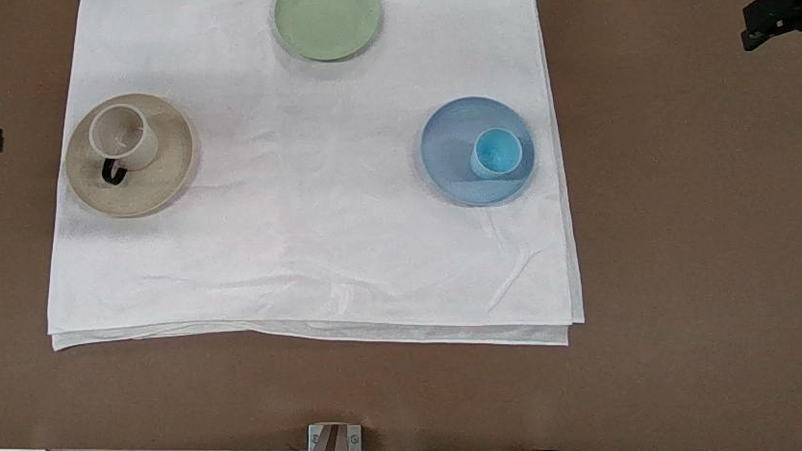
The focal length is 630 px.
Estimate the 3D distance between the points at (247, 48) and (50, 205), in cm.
44.5
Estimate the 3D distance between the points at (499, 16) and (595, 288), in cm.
51.6
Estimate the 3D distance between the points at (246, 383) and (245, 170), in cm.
34.6
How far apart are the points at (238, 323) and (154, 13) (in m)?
0.603
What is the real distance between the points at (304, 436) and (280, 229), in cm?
31.8
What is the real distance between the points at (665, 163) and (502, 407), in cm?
50.6
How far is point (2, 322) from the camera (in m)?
1.033
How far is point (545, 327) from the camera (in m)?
1.006
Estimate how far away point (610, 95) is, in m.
1.154
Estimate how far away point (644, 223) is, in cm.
107.3
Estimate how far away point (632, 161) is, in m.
1.108
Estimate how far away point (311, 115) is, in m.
1.144
